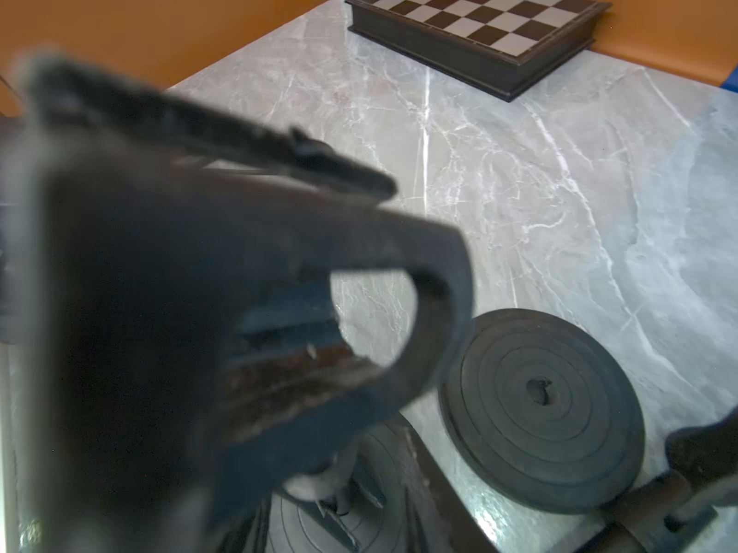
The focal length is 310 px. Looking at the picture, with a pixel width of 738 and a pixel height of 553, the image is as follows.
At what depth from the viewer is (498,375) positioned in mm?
204

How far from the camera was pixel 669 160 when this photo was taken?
1.009ft

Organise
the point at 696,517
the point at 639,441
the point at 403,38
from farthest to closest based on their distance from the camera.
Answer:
the point at 403,38 → the point at 639,441 → the point at 696,517

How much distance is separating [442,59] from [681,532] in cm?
45.0

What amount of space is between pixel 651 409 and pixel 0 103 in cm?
79.4

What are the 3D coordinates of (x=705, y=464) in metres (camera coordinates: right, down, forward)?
(0.163, 0.086, 0.172)

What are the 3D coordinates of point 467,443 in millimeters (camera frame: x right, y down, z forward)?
(57, 92, 192)

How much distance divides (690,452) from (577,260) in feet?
0.423

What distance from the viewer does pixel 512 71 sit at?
35.3cm

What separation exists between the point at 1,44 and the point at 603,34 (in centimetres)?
79.1

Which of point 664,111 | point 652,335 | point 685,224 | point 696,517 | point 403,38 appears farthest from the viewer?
point 403,38

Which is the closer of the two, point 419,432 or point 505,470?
point 505,470

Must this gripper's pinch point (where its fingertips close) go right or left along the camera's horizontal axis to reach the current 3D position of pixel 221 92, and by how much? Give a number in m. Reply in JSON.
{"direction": "left", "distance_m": 0.221}

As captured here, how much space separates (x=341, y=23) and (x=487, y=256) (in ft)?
1.599

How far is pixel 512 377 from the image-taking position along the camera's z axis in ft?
0.665

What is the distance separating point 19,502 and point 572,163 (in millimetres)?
525

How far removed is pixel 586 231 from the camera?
27.7 centimetres

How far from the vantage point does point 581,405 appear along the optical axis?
7.59 inches

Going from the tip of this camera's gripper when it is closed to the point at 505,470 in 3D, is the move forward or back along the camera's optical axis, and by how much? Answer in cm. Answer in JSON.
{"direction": "forward", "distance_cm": 8.7}

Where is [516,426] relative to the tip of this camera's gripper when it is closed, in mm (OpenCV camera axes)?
(93, 32, 94)

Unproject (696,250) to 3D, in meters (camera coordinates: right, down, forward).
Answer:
(0.245, -0.019, 0.262)

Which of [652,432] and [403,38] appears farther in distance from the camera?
[403,38]

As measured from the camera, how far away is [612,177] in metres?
0.304

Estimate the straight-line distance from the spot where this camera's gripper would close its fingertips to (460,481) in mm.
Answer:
136

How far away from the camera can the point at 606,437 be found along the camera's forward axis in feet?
0.608

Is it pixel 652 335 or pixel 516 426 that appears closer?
pixel 516 426

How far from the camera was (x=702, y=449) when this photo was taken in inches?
6.88
